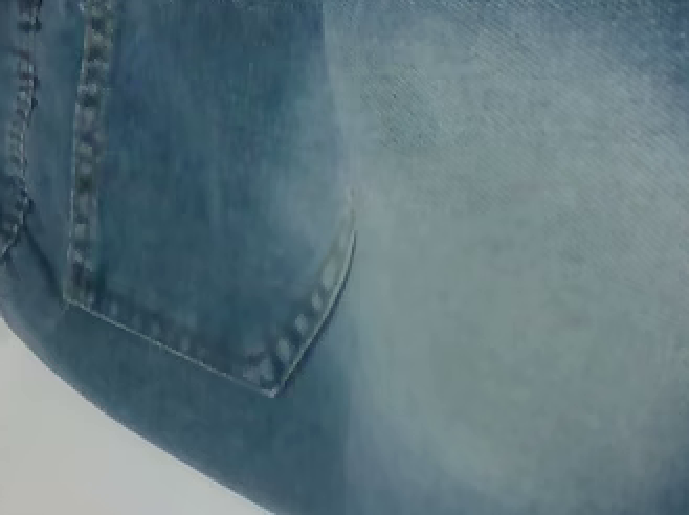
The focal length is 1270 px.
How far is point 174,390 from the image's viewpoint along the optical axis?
1.102 feet

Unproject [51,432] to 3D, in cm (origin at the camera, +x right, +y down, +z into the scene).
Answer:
(-9.6, 5.7, 41.4)

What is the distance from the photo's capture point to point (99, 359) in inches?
14.09

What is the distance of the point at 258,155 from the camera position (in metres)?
0.310

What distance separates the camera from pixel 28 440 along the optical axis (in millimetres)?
424

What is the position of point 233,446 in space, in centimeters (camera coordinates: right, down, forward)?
(-2.8, 4.8, 32.2)

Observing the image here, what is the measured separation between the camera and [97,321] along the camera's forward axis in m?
0.358

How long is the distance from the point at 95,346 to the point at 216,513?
58mm

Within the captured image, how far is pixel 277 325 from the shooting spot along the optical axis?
0.308m

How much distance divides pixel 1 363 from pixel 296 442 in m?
0.169

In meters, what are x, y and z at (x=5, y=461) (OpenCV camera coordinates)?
(-0.117, 0.070, 0.436)

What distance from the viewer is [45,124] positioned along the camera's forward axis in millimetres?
365

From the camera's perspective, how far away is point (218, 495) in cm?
35.1

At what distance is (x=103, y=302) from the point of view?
0.353 m
